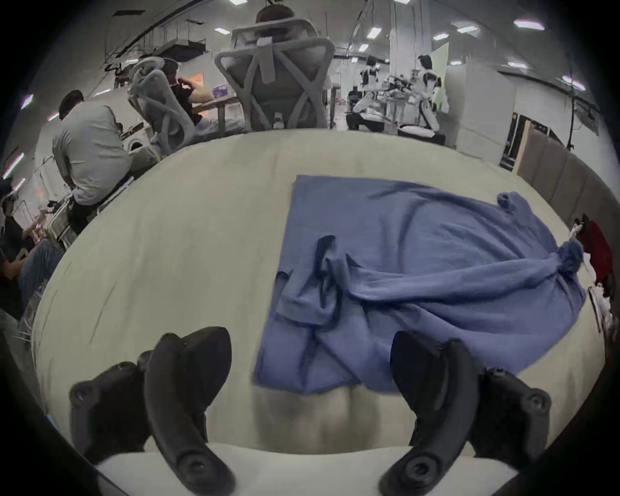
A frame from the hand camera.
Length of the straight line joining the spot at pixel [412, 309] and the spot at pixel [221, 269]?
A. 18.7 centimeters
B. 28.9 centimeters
A
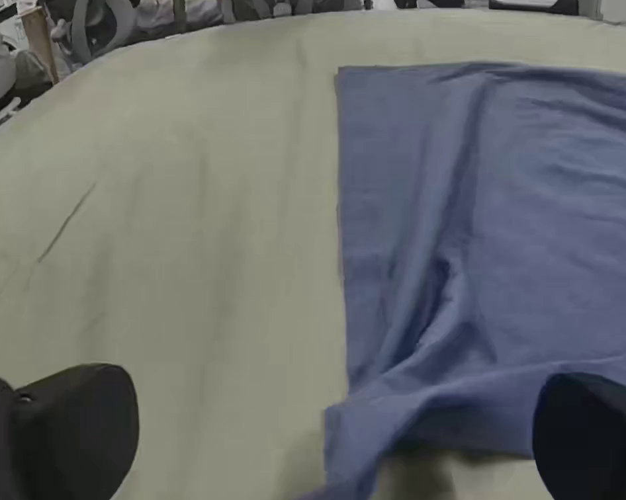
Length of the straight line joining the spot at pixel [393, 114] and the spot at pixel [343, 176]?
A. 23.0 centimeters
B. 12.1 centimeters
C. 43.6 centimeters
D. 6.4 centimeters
B
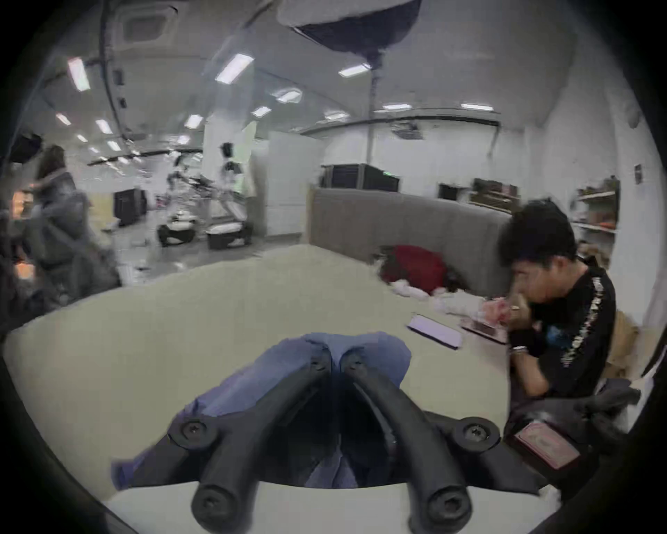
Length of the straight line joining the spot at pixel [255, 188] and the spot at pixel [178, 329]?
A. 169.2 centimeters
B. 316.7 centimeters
B
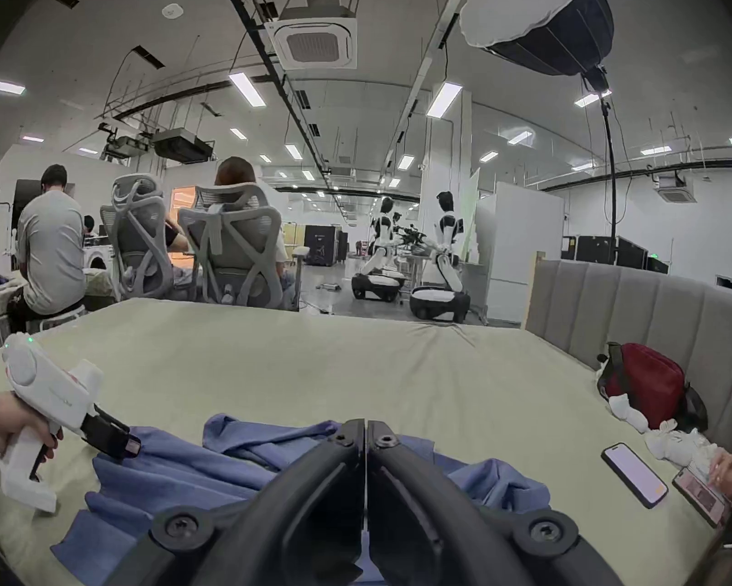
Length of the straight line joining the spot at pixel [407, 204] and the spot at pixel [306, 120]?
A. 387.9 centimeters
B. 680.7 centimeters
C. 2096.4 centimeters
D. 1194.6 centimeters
A
